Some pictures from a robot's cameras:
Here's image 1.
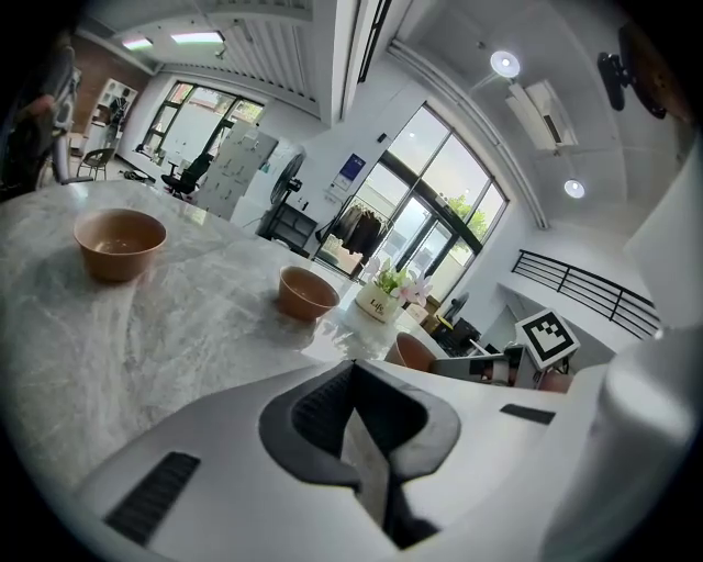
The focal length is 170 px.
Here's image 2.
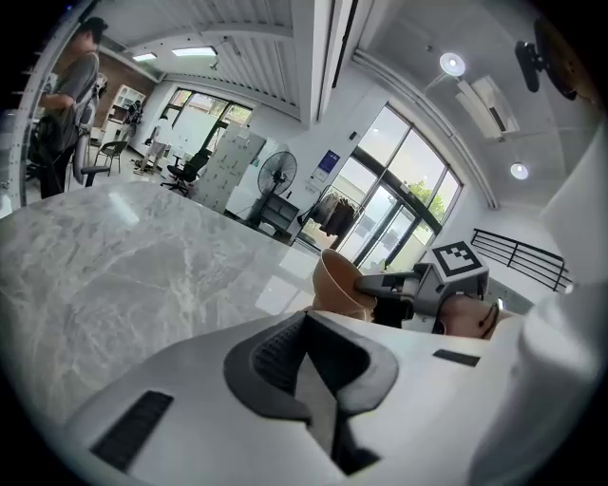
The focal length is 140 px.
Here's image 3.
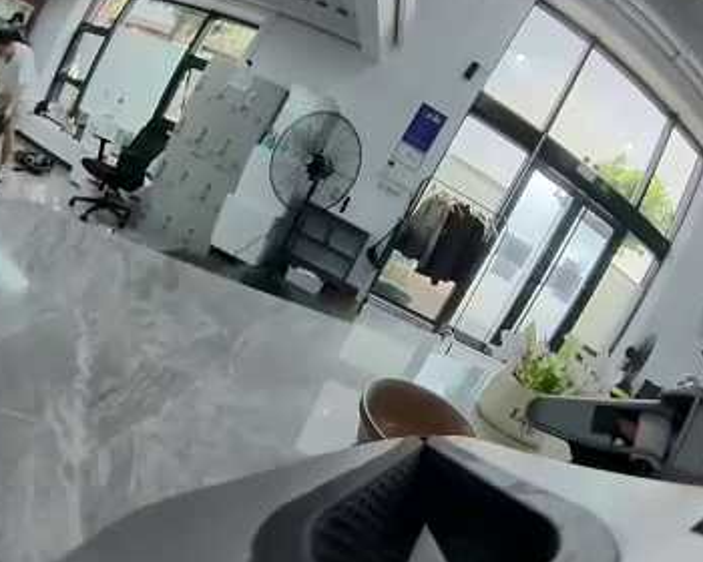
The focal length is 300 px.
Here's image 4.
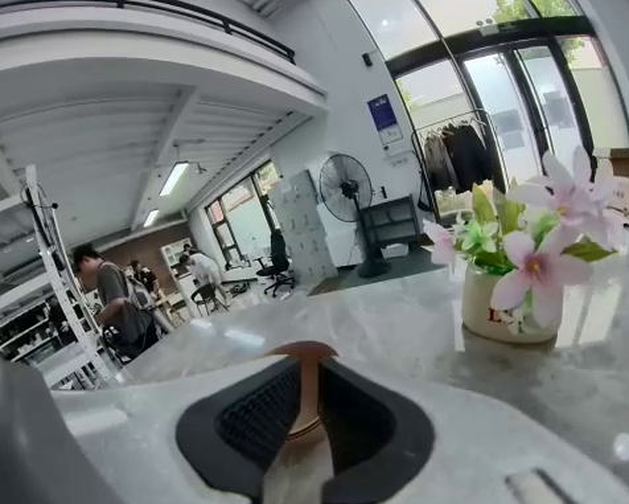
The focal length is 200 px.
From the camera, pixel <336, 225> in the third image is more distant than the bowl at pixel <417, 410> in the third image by 2.721 metres.
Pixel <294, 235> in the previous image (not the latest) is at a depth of 3.068 metres.
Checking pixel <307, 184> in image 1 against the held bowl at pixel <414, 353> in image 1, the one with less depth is the held bowl at pixel <414, 353> in image 1.
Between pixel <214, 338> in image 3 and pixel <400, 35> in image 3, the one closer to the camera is pixel <214, 338> in image 3.
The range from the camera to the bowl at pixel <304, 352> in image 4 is 0.219 metres.
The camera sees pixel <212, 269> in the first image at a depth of 0.223 metres.
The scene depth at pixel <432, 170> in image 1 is 3.128 metres.
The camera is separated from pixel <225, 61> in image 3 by 2.589 metres.
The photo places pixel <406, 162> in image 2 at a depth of 3.041 metres.
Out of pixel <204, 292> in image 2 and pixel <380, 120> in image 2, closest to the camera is pixel <204, 292> in image 2.
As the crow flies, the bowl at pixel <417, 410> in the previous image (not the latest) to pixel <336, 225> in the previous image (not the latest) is 2.813 metres.
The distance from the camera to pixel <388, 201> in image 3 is 3.050 metres.
